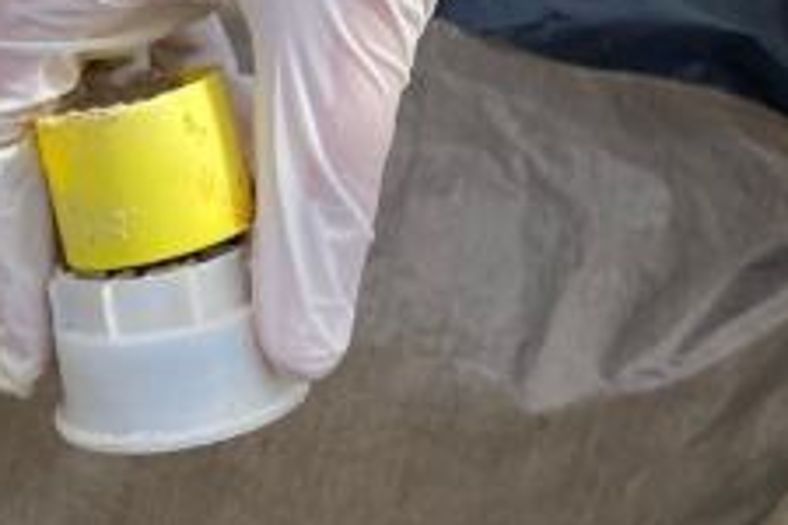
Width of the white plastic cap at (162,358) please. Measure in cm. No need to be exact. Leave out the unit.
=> 5
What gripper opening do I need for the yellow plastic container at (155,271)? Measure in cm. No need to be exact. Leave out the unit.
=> 4
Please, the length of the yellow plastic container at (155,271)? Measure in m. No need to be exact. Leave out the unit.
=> 0.07
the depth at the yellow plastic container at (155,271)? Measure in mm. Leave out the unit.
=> 806
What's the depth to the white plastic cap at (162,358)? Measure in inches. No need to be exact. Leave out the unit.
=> 32
